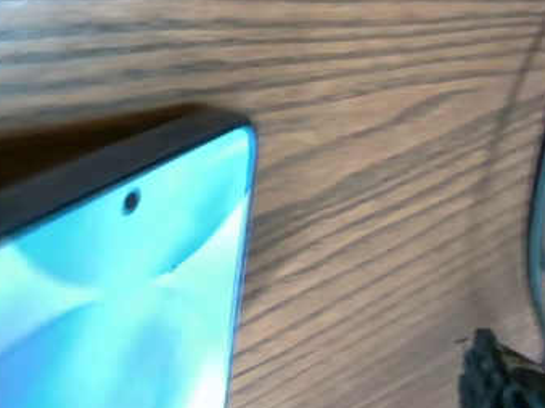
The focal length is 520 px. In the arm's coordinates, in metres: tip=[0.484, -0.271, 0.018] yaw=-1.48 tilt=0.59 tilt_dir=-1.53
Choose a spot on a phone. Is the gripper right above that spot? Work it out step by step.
Phone: at (37, 352)
Where the gripper would land: (193, 321)
Gap right in the image ≈ -0.031 m
Gap up in the image ≈ 0.013 m (measured in the arm's xy plane; from this camera angle, the point appears below the landing spot)
Image right, in the arm's axes = (cos(yaw), sin(yaw)) = (cos(-1.48), sin(-1.48)) = (0.091, -0.996)
Image up, in the arm's axes = (-sin(yaw), cos(yaw)) = (0.996, 0.091)
Move = gap right × image right + gap up × image up = -0.031 × (0.091, -0.996) + 0.013 × (0.996, 0.091) = (0.010, 0.032) m
Target = tip + move = (0.484, -0.271) + (0.010, 0.032) = (0.494, -0.239) m
Distance to move = √(0.010² + 0.032²) = 0.034 m
Lined up (within 0.02 m)? 0.034 ≥ 0.02, so no
